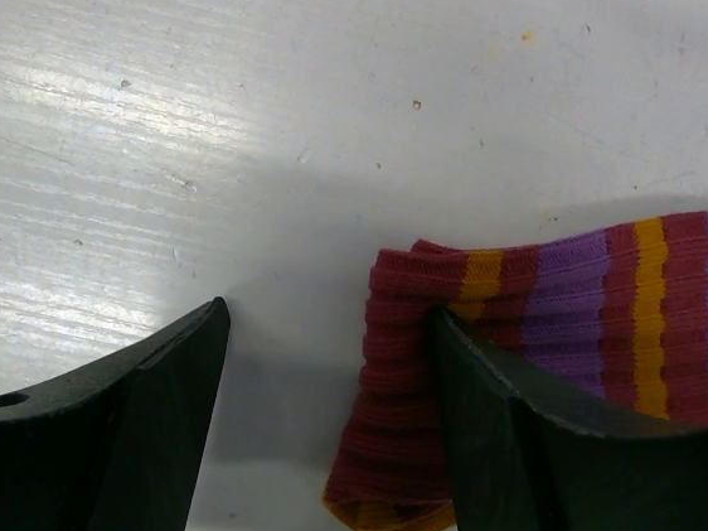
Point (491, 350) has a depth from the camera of four inches.
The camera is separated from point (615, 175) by seven inches.
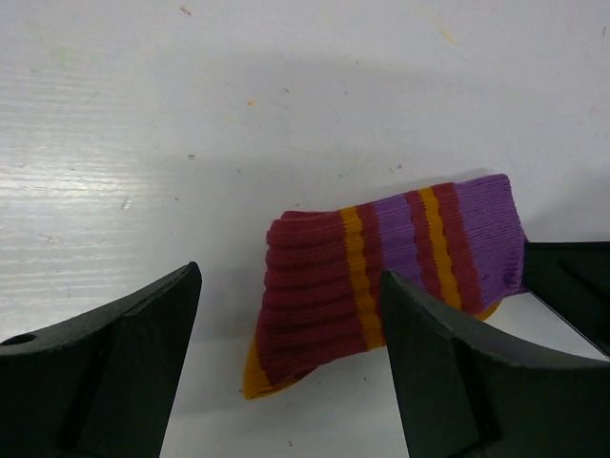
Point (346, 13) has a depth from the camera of nine inches.
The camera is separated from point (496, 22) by ten inches.
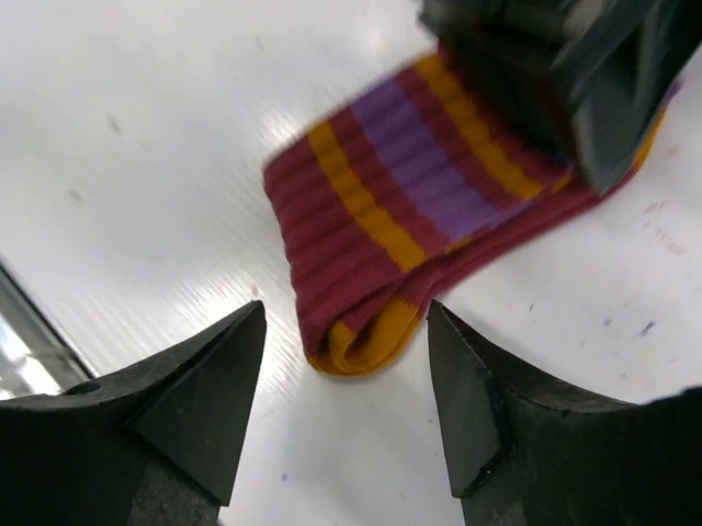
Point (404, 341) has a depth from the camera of seven inches.
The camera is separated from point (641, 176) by seven inches.
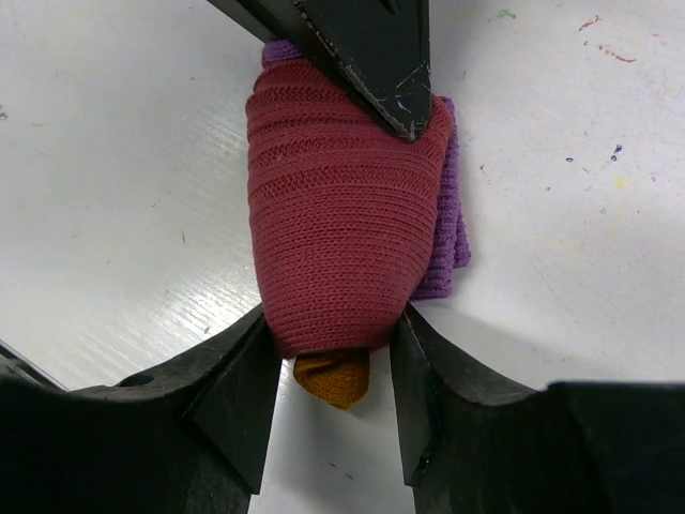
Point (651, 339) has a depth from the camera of five inches.
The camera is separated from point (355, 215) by five inches.
